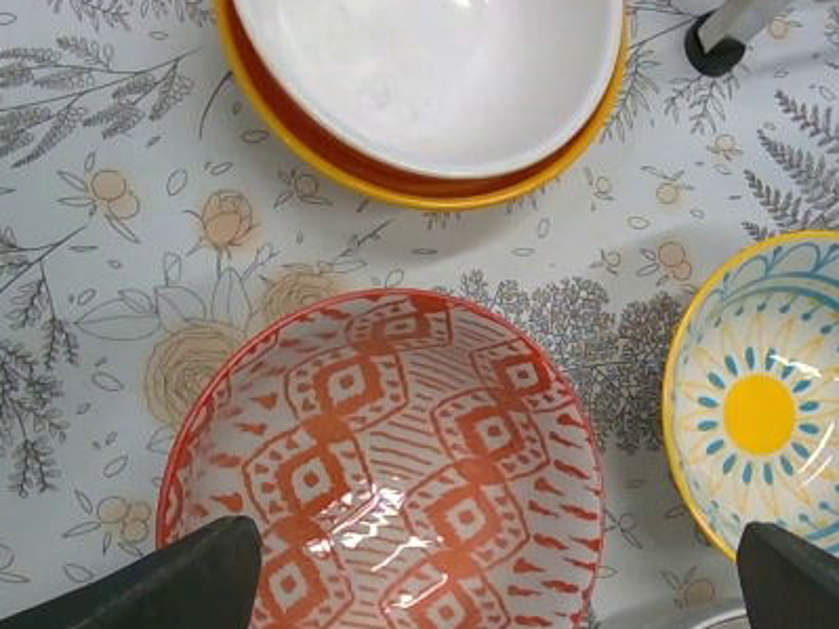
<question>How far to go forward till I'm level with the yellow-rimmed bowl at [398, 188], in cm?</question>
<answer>13.2</answer>
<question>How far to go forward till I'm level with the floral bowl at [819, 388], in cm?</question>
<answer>13.9</answer>
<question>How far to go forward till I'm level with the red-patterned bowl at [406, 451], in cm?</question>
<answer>7.5</answer>
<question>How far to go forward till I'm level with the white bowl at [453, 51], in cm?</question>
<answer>19.7</answer>
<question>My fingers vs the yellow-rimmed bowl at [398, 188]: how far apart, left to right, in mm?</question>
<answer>left 31</answer>
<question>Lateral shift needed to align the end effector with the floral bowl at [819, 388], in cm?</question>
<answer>right 12.3</answer>
